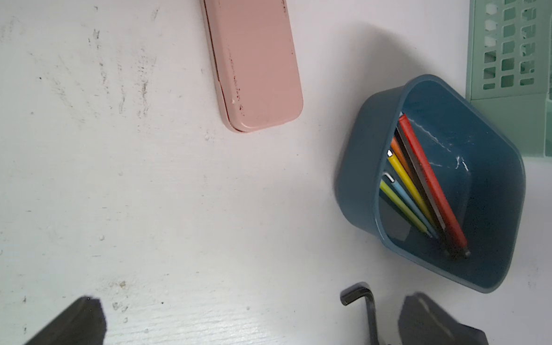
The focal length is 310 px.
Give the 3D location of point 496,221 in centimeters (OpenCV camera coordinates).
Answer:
(27.0, 5.3, 42.0)

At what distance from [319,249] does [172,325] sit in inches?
6.04

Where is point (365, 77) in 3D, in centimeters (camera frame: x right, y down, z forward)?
(10.0, -10.1, 35.4)

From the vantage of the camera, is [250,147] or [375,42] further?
[375,42]

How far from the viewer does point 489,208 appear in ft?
1.406

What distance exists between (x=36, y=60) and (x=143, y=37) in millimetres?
74

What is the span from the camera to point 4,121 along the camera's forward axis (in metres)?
0.194

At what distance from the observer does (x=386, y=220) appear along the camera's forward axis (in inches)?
15.16

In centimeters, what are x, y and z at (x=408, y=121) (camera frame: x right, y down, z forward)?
(15.8, -6.0, 38.8)

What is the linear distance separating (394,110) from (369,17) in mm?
130

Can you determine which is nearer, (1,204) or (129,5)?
(1,204)

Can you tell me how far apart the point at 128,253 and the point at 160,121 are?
0.323 feet

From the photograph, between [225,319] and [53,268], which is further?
[225,319]

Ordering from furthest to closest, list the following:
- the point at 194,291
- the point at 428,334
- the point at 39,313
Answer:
the point at 194,291 → the point at 39,313 → the point at 428,334

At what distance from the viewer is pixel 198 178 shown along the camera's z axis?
266 mm

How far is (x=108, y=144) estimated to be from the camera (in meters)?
0.228

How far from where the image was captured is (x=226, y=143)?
276mm

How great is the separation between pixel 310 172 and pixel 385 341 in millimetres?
219

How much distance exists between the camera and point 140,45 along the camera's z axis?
9.08 inches

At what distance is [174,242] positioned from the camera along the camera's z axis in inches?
10.33

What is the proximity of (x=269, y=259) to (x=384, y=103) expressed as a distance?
176mm

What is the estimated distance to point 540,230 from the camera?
58.9cm

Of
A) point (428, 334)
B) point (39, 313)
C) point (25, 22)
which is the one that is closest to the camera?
point (428, 334)
